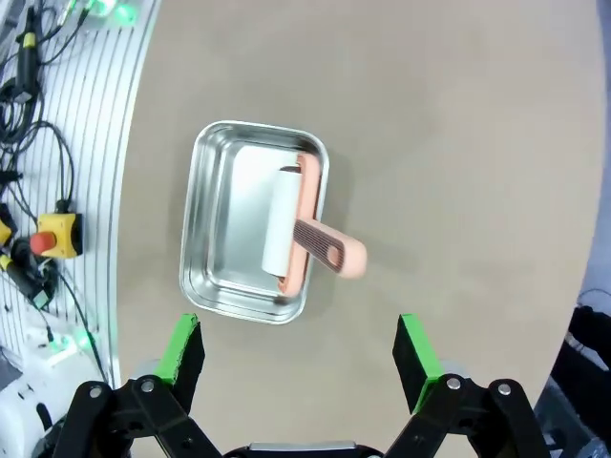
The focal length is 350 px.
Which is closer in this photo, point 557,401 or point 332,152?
point 332,152

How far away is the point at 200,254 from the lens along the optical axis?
36.6 centimetres

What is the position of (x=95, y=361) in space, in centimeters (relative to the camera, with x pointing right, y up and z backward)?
(-42.6, -25.4, -57.9)

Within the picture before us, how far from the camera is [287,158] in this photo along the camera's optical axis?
358 millimetres

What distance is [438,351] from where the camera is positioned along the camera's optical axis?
37.3 centimetres

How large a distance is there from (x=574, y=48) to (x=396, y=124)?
286mm

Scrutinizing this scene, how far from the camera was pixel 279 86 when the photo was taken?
349mm

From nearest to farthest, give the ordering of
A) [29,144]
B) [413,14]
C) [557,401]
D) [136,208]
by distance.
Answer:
[413,14]
[136,208]
[29,144]
[557,401]

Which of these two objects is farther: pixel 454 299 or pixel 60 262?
pixel 60 262

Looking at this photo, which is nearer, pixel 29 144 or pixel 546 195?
pixel 546 195

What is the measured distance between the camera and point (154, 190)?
14.85 inches

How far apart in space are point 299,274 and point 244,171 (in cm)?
13.0

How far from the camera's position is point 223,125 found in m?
0.308

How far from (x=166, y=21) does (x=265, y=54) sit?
0.472 feet

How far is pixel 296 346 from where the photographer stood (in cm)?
38.8

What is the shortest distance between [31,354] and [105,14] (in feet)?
2.225

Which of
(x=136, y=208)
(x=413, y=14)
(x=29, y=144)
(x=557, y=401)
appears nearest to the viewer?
(x=413, y=14)

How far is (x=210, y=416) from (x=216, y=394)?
0.042 metres

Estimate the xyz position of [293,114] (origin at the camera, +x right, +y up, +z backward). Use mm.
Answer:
(-14, 128, -352)

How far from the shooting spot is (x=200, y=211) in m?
0.349

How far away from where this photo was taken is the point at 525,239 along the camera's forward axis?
346 millimetres

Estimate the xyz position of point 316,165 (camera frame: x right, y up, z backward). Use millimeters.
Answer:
(9, 62, -304)

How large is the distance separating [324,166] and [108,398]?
260 millimetres
